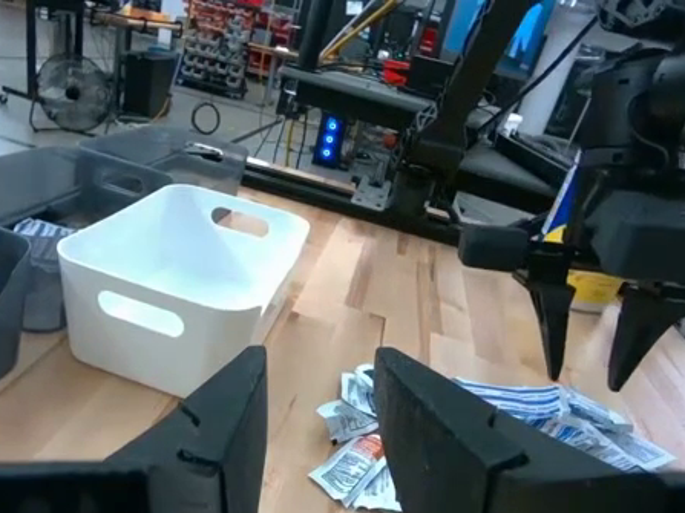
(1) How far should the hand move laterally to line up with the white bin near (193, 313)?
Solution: From here, 6.1 cm left.
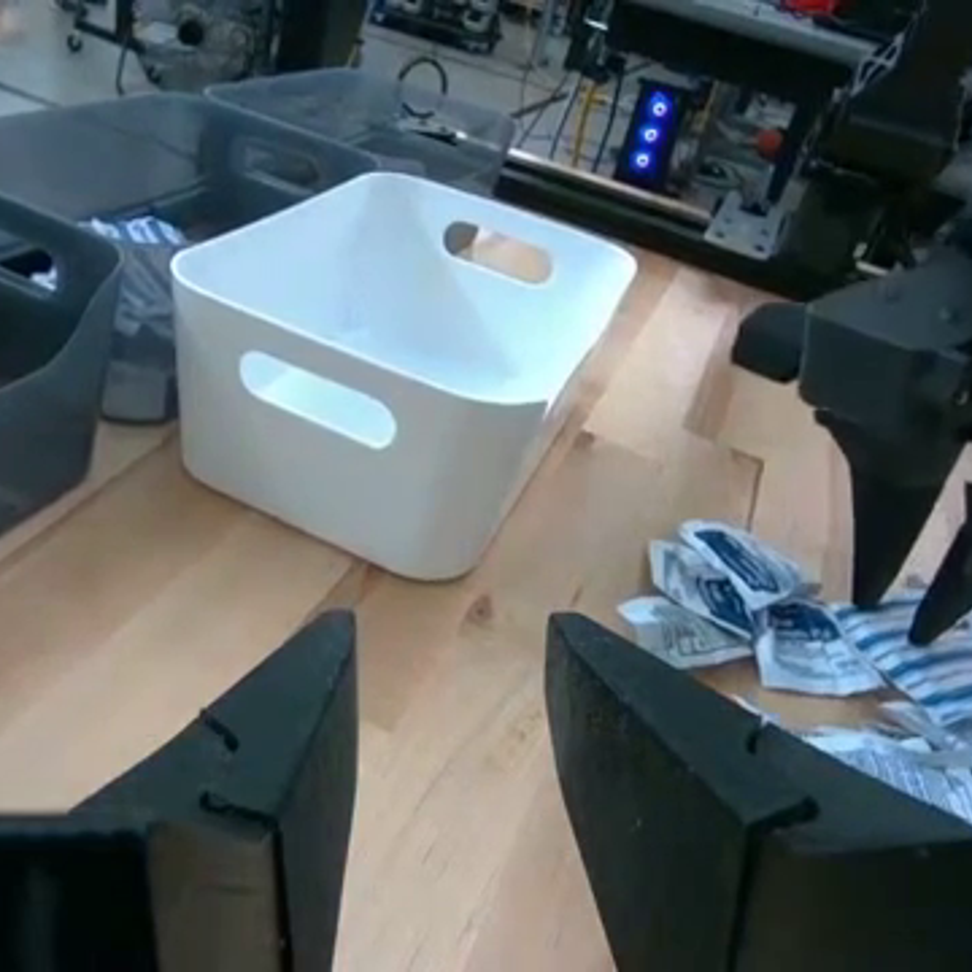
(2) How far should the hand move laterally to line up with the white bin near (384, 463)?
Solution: From here, 0.9 cm left.
